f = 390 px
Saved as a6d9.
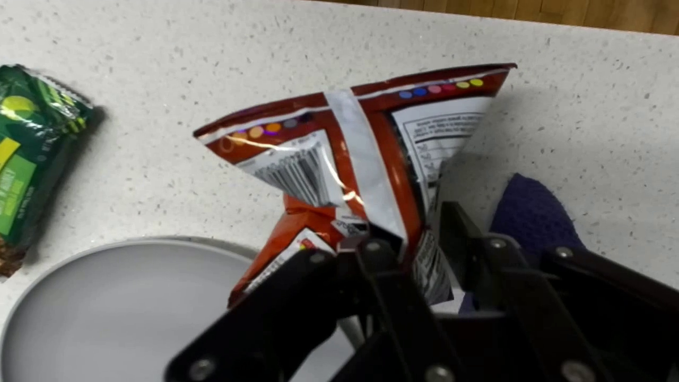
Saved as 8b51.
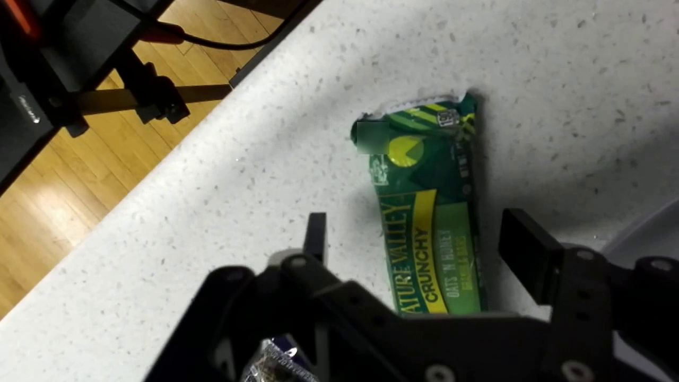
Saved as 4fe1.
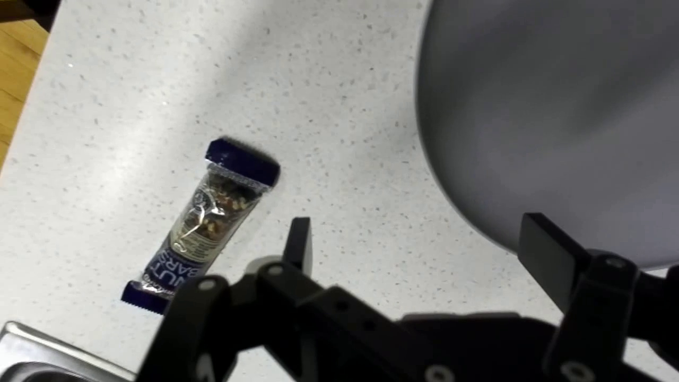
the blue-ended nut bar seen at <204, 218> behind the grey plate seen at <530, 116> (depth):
38 mm
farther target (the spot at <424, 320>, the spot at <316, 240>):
the spot at <316, 240>
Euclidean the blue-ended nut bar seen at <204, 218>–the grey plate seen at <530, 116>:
211 mm
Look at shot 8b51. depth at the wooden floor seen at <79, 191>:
1403 mm
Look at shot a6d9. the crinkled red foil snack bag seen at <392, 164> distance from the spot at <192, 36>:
147 mm
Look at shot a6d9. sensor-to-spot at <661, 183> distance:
232 mm
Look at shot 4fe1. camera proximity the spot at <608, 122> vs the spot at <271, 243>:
the spot at <608, 122>
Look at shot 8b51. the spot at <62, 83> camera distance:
292 mm
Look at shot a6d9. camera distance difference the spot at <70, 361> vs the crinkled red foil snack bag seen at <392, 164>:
143 mm
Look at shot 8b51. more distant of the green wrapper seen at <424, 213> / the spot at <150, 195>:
the spot at <150, 195>
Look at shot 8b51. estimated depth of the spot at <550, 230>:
171 mm
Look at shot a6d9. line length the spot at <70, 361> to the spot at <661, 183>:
410 mm
